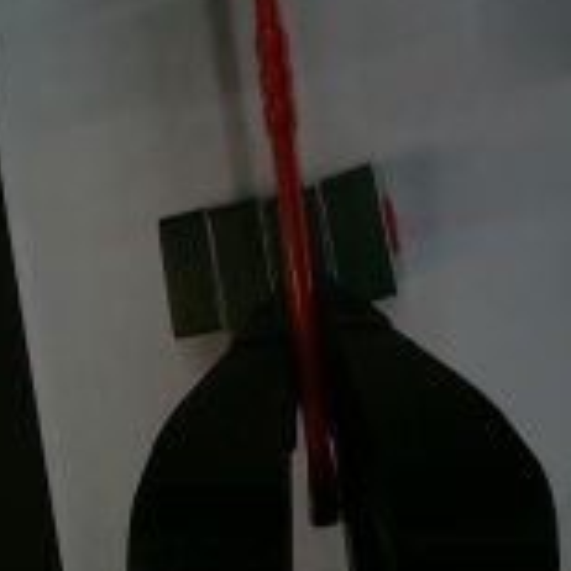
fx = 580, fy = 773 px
Can you tell how far the surface at (179, 450) is from the camera? I need it in mm. Return JSON.
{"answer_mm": 85}
Along the viewing direction, how far away is the surface at (109, 302)? I need it in mm. Return JSON.
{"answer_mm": 278}
Let me check the distance from the board near (101, 20) to the surface at (398, 42). I need it in mm. Return JSON.
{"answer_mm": 133}
